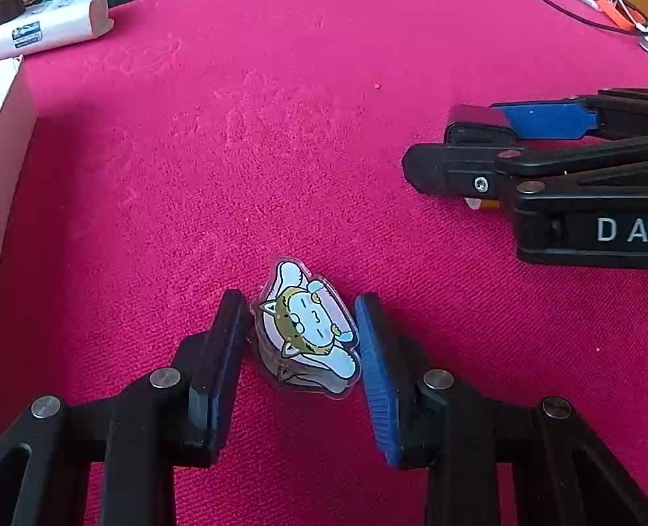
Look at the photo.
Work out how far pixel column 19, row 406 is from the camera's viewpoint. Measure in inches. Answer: Roughly 4 inches.
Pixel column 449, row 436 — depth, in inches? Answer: Roughly 3 inches.
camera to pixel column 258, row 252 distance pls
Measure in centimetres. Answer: Roughly 14 centimetres.
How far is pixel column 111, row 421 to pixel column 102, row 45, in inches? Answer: Roughly 10 inches.
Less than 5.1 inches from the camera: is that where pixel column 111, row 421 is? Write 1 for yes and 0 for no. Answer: 1
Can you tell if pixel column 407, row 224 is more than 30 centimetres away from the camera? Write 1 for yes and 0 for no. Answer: 0
